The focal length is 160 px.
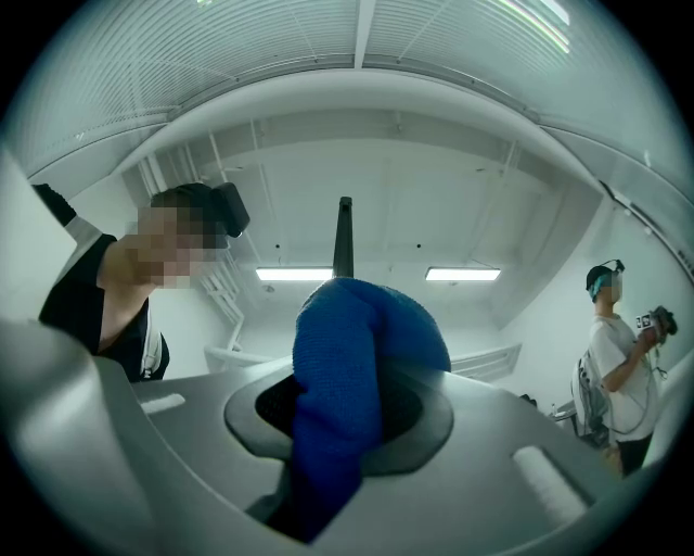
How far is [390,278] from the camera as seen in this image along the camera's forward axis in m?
2.328

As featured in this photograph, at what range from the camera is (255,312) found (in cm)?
267.3

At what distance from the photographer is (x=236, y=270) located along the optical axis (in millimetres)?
2143

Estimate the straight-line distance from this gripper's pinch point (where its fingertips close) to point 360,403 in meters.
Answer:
0.047

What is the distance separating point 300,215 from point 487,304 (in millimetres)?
3671

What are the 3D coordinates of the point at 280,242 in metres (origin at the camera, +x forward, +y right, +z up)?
(2.088, -0.856, 0.394)

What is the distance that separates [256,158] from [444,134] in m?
1.855

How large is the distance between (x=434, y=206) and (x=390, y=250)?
0.774m

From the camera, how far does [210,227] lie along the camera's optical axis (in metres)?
0.245

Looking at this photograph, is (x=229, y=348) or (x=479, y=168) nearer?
(x=479, y=168)

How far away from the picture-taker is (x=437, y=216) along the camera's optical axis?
68.80 inches

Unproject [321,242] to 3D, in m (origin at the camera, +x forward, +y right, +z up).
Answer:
(2.081, -0.296, 0.381)

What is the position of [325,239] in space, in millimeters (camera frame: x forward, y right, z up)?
(2052, -237, 418)

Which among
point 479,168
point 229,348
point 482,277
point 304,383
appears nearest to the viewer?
point 304,383

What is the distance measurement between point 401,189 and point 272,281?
2.029 meters

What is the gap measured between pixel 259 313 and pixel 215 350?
95.6 centimetres

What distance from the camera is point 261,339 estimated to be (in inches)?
93.77

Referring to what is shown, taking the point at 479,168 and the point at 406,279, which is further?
the point at 406,279

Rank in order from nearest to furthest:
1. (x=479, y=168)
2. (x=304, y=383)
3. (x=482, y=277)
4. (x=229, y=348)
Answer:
1. (x=304, y=383)
2. (x=479, y=168)
3. (x=482, y=277)
4. (x=229, y=348)

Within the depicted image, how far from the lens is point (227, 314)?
2267 millimetres

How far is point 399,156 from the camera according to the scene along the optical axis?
4.406 feet

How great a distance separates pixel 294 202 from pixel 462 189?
1891 millimetres

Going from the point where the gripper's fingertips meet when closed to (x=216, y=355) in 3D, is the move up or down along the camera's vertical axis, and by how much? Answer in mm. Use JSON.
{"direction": "down", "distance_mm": 1212}

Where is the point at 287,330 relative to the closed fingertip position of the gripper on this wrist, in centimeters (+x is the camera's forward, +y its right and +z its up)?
(242.2, -92.2, -90.8)

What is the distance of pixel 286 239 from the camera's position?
205.2 cm

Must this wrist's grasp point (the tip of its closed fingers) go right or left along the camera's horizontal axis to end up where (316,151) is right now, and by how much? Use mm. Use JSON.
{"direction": "left", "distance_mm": 262}
